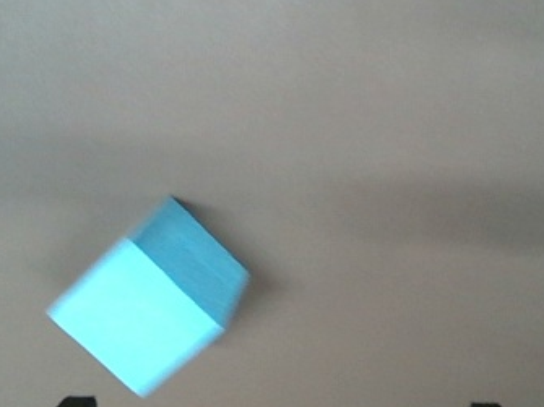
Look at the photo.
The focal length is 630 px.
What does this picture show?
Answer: A light blue cube-shaped block sits on a plain greyish-brown surface, with small dark tips visible at the bottom edge of the view.
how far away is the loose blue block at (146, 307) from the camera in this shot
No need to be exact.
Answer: 11 inches
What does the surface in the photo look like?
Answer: It is a plain, greyish-brown surface with some soft shadows.
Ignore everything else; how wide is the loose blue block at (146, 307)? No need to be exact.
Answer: 3 inches
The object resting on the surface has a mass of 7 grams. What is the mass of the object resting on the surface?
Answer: 7 grams
